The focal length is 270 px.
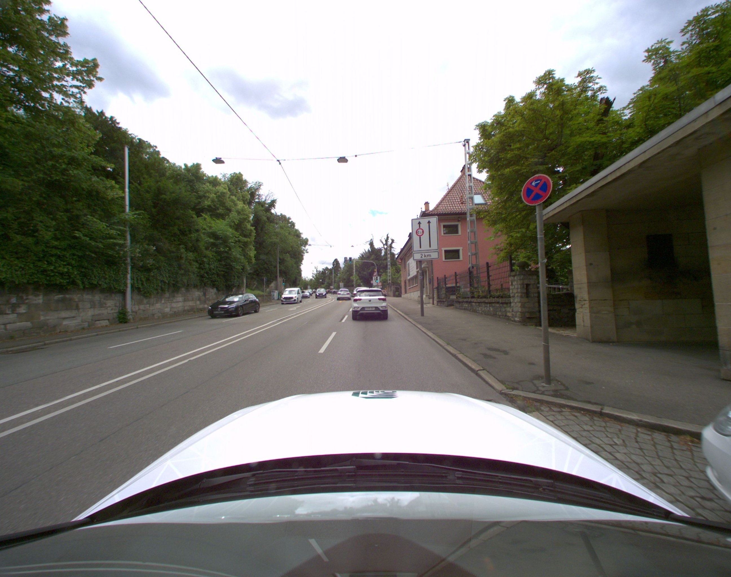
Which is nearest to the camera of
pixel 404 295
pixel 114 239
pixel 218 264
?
pixel 114 239

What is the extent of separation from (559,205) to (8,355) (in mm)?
14447

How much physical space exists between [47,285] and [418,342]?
45.5 ft

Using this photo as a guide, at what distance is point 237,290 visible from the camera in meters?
25.6

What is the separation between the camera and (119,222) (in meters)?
12.8

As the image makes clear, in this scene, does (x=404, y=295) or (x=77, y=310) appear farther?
(x=404, y=295)

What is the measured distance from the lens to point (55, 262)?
1039 centimetres

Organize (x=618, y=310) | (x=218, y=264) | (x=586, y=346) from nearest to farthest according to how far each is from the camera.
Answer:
(x=586, y=346)
(x=618, y=310)
(x=218, y=264)

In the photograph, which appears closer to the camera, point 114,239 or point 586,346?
point 586,346

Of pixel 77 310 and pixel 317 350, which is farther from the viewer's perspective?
pixel 77 310

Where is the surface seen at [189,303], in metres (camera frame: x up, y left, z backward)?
(-1.09, 12.26, -18.49)

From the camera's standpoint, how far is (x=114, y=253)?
484 inches

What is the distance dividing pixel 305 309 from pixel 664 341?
18.9 metres

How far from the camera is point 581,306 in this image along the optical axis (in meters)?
6.44

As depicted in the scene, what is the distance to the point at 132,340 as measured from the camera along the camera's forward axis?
9.23 meters

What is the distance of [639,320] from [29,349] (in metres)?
16.6

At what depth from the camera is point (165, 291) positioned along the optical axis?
16.1m

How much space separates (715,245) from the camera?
361 cm

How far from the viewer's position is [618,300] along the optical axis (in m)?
6.37

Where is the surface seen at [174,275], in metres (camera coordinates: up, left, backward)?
(0.72, 12.03, -16.80)

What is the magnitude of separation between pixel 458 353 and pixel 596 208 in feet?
15.2

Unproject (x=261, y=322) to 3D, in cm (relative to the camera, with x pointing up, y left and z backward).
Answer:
(-167, 519, -1301)

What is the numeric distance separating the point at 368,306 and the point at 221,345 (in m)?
6.41
